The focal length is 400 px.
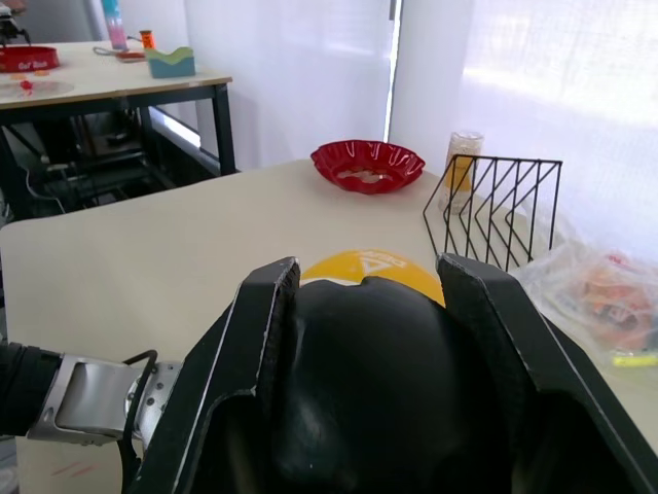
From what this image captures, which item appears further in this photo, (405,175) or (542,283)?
(405,175)

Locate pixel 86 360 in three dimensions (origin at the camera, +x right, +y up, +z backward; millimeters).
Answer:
(-192, -93, -316)

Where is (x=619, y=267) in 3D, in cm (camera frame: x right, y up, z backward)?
(41.0, -3.3, -56.3)

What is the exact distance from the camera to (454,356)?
0.07 meters

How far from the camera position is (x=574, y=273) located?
54.3 cm

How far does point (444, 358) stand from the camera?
71 millimetres

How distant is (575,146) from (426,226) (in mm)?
296

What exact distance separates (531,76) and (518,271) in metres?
0.40

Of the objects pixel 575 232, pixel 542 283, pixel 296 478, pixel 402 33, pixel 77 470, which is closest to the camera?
pixel 296 478

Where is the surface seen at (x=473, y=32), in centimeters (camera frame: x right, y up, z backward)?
(29.2, 42.6, -80.8)

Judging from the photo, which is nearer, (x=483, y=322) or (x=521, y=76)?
(x=483, y=322)

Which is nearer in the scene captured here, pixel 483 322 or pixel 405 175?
pixel 483 322

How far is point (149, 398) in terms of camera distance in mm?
310

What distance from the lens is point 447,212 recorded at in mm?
674

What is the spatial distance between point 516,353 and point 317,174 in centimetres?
84.8

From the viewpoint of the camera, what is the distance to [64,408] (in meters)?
0.29

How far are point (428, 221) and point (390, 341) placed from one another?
26.31 inches

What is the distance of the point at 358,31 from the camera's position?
42.54 inches

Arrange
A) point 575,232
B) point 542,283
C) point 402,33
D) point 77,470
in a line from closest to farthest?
1. point 77,470
2. point 542,283
3. point 575,232
4. point 402,33

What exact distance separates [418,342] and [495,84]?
2.812ft

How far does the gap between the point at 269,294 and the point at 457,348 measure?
3.6 cm

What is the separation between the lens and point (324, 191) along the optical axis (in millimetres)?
818

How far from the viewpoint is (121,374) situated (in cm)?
32.2
